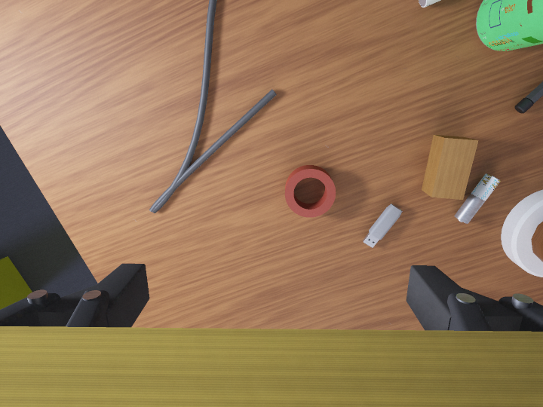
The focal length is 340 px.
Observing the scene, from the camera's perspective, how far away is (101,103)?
330 mm

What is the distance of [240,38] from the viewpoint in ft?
1.002

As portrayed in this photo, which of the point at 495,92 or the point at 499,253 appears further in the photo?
the point at 499,253

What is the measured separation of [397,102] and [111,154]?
28.5cm

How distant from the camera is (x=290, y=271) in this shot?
37.5 centimetres

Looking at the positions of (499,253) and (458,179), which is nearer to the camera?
(458,179)

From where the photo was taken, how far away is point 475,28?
292 millimetres

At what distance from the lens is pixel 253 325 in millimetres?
399

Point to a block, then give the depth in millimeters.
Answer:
[449, 166], 305 millimeters

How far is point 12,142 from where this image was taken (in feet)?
1.140

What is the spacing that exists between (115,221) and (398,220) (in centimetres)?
30.1

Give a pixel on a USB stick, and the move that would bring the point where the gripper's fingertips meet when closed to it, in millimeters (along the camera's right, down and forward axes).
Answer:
(382, 225), offset (110, -5, 224)

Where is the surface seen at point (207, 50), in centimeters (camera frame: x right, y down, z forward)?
(-5.7, -13.8, 30.4)

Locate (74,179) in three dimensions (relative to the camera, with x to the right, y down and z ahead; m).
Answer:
(-0.207, -0.025, 0.356)

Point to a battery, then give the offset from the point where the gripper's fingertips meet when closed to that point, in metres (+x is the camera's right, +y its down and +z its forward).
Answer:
(477,198), offset (0.195, -0.032, 0.207)

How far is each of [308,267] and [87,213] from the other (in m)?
0.247

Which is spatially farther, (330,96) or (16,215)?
(16,215)

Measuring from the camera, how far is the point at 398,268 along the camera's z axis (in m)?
0.366

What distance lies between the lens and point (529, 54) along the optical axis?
0.296 metres

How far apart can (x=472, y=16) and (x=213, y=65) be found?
22.9cm
